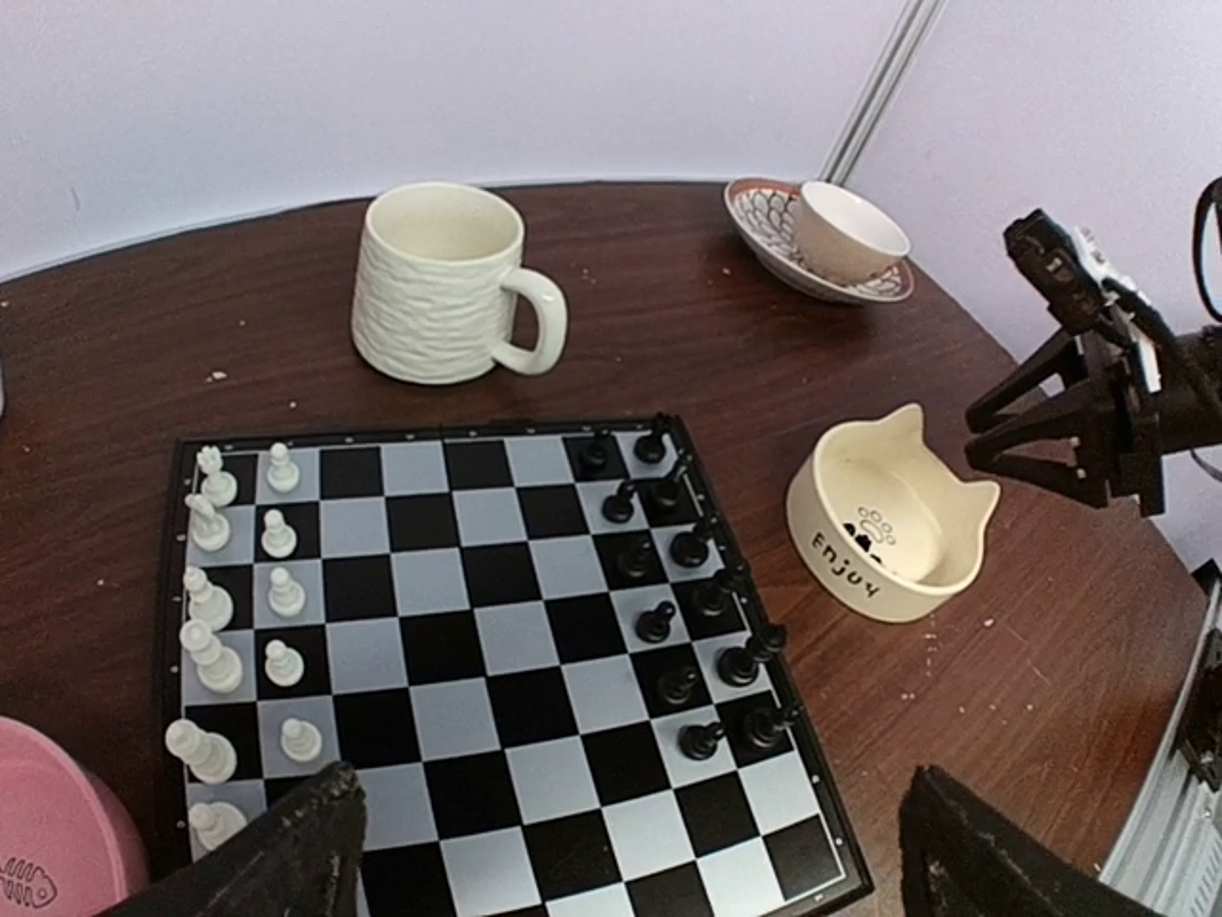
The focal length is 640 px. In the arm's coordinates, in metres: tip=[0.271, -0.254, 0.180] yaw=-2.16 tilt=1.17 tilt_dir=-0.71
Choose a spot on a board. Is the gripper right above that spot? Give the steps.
Board: at (482, 679)
Where the gripper would land: (519, 882)
Gap right in the image ≈ -0.022 m
Gap up in the image ≈ 0.082 m
Image right, in the arm's axes = (cos(yaw), sin(yaw)) = (cos(-2.16), sin(-2.16)) = (-0.556, -0.831)
Image up, in the arm's axes = (-sin(yaw), cos(yaw)) = (0.831, -0.556)
Move = gap right × image right + gap up × image up = -0.022 × (-0.556, -0.831) + 0.082 × (0.831, -0.556) = (0.080, -0.027) m
New position = tip + move = (0.271, -0.254) + (0.080, -0.027) = (0.351, -0.281) m
Length of the move = √(0.080² + (-0.027)²) = 0.084 m
Lined up (within 0.02 m)? 0.084 ≥ 0.02, so no
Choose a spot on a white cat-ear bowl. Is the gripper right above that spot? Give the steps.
White cat-ear bowl: at (884, 524)
Where the gripper would land: (519, 882)
Gap right in the image ≈ 0.210 m
Gap up in the image ≈ 0.214 m
Image right, in the arm's axes = (cos(yaw), sin(yaw)) = (cos(-2.16), sin(-2.16)) = (-0.556, -0.831)
Image up, in the arm's axes = (-sin(yaw), cos(yaw)) = (0.831, -0.556)
Move = gap right × image right + gap up × image up = 0.210 × (-0.556, -0.831) + 0.214 × (0.831, -0.556) = (0.061, -0.293) m
New position = tip + move = (0.271, -0.254) + (0.061, -0.293) = (0.332, -0.547) m
Length of the move = √(0.061² + (-0.293)²) = 0.299 m
Lined up (within 0.02 m)? 0.299 ≥ 0.02, so no
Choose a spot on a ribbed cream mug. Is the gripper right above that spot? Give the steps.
Ribbed cream mug: at (443, 277)
Where the gripper would land: (519, 882)
Gap right in the image ≈ -0.078 m
Gap up in the image ≈ 0.256 m
Image right, in the arm's axes = (cos(yaw), sin(yaw)) = (cos(-2.16), sin(-2.16)) = (-0.556, -0.831)
Image up, in the arm's axes = (-sin(yaw), cos(yaw)) = (0.831, -0.556)
Move = gap right × image right + gap up × image up = -0.078 × (-0.556, -0.831) + 0.256 × (0.831, -0.556) = (0.256, -0.078) m
New position = tip + move = (0.271, -0.254) + (0.256, -0.078) = (0.527, -0.332) m
Length of the move = √(0.256² + (-0.078)²) = 0.268 m
Lined up (within 0.02 m)? 0.268 ≥ 0.02, so no
